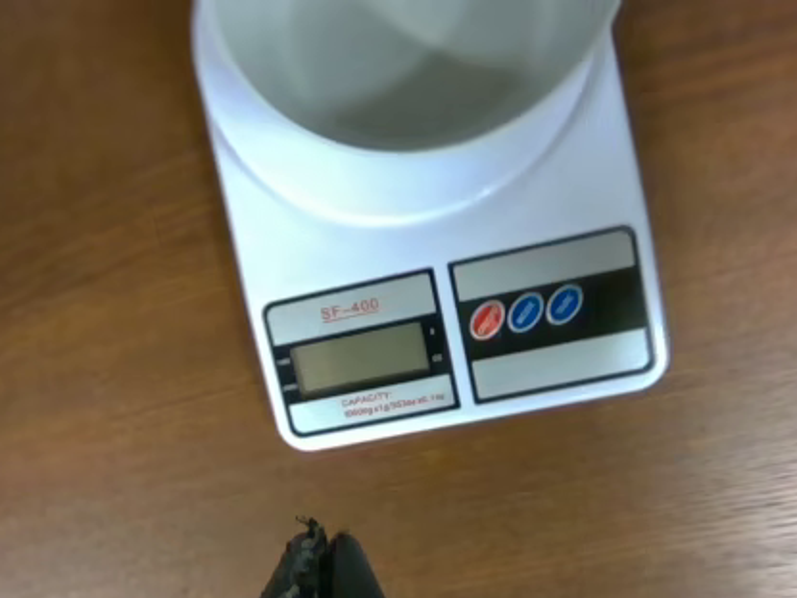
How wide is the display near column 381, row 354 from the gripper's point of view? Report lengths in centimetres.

approx. 1.8 centimetres

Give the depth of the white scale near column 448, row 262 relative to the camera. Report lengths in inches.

approx. 9.3 inches

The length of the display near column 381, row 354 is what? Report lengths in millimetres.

approx. 52 millimetres

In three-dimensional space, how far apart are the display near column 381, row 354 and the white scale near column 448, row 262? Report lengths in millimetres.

approx. 44 millimetres

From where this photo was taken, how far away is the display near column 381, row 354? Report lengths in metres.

approx. 0.244 metres

